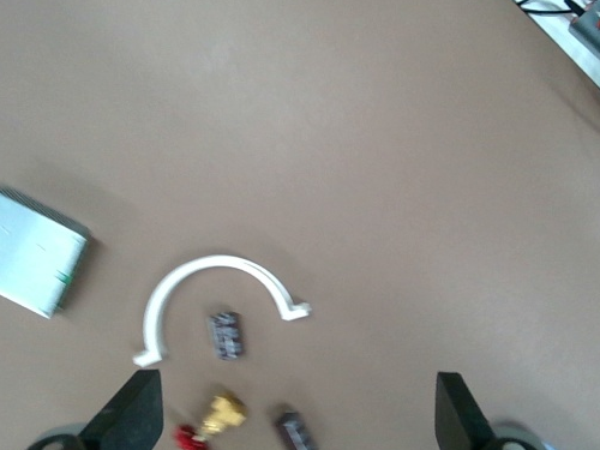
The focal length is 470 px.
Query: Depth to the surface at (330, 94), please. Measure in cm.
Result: 51.6 cm
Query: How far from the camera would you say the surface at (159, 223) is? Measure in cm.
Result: 53.8 cm
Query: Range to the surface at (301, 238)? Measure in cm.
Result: 53.0 cm
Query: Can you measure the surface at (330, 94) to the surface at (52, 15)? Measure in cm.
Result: 32.1 cm
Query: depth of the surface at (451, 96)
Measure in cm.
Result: 50.8 cm
